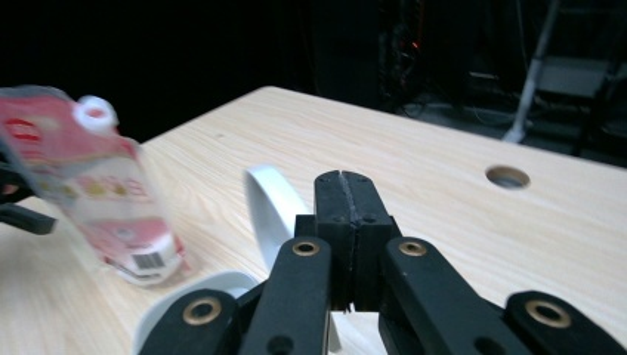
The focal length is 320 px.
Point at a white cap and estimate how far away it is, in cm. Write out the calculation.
Pixel: (95, 113)
Opposite edges: (88, 129), (105, 101)
Span in pixels = √((105 − 88)² + (129 − 101)²) = 33 px
Physical span ≈ 2.2 cm
Distance from the camera = focal length × physical span ÷ span in pixels = 320 × 2.2 ÷ 33 = 21.3 cm
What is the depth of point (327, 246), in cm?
7.2
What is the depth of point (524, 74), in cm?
164.0
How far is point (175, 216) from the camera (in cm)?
41.2
